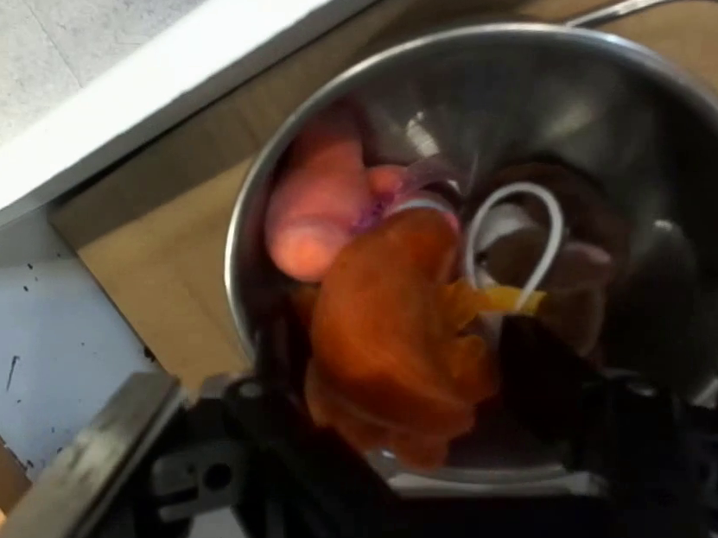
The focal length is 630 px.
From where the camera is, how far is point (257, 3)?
4.51 inches

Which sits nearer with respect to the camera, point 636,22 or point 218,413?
point 218,413

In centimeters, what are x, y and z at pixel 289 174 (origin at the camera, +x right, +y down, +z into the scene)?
(-1.9, -2.6, 16.9)

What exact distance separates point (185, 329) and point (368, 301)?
0.111 metres

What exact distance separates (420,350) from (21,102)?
2.503ft

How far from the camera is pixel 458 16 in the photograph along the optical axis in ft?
0.581

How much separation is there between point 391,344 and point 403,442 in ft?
0.081

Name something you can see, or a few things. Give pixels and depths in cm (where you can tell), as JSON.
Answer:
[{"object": "orange doll", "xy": [390, 325], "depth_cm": 14.3}, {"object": "metal pot", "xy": [688, 169]}]

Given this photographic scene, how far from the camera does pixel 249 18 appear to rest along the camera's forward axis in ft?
0.380

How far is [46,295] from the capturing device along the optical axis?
0.676 ft

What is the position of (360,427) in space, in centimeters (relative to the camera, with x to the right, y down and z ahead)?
(0.0, 3.7, 14.7)

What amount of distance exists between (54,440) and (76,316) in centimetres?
4.6

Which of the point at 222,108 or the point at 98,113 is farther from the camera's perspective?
the point at 222,108

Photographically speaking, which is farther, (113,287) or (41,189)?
(113,287)

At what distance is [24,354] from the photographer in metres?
0.189

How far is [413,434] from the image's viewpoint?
0.146 metres

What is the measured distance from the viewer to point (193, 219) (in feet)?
0.701

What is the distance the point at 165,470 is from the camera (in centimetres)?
10.1
